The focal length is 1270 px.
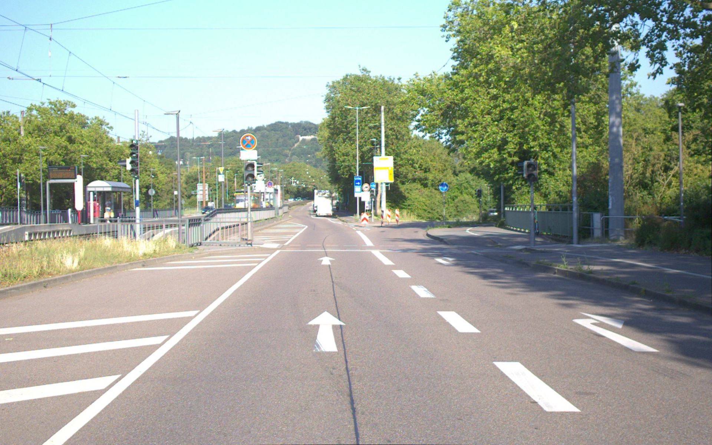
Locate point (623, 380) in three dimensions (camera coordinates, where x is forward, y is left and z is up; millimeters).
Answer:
(11106, -2356, -1409)

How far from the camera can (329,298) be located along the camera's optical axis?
65.7ft

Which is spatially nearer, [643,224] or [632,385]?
[632,385]

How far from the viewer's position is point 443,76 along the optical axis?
7630cm

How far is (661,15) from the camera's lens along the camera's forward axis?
29150 millimetres

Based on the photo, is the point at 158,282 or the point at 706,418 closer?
the point at 706,418

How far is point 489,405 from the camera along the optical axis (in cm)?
969

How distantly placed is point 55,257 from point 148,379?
14.1 meters

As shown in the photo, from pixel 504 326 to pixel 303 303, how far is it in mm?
4240

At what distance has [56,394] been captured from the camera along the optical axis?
10.1 meters

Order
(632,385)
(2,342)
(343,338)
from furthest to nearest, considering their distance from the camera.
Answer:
1. (343,338)
2. (2,342)
3. (632,385)

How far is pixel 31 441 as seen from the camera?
8.09 m

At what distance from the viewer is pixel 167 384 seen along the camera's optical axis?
10.6 meters

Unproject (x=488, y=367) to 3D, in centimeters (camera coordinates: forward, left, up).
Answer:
(1191, -126, -139)

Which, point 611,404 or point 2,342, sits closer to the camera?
point 611,404

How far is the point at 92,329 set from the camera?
49.5 ft

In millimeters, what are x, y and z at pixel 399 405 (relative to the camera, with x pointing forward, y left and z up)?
(9620, -350, -1411)

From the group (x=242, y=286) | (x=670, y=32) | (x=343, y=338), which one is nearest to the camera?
(x=343, y=338)

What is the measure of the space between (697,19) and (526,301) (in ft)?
43.8

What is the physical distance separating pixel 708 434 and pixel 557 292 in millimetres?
13133

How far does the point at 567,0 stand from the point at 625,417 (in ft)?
66.5

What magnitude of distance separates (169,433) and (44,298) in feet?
37.6

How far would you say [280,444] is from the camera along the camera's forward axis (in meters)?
7.96
